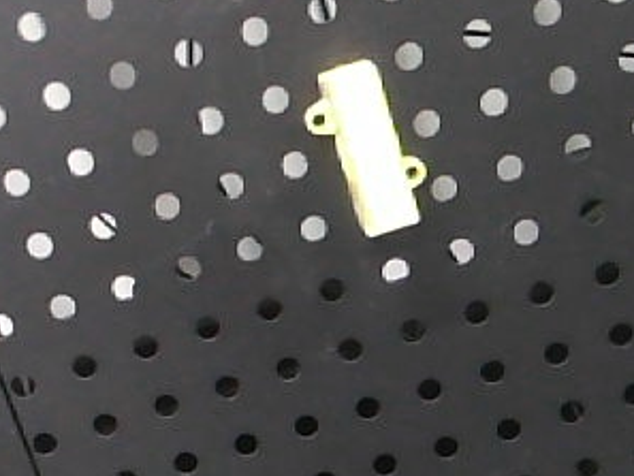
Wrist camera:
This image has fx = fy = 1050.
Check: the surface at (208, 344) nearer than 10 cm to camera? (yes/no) No
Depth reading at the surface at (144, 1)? Around 23.4 cm
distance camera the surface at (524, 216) Around 25.2 cm
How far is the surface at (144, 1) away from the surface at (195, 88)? Around 2.2 cm
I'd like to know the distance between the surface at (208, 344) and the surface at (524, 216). Around 8.0 cm
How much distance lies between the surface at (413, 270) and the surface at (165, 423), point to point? Around 7.1 cm
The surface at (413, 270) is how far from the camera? Around 25.2 cm
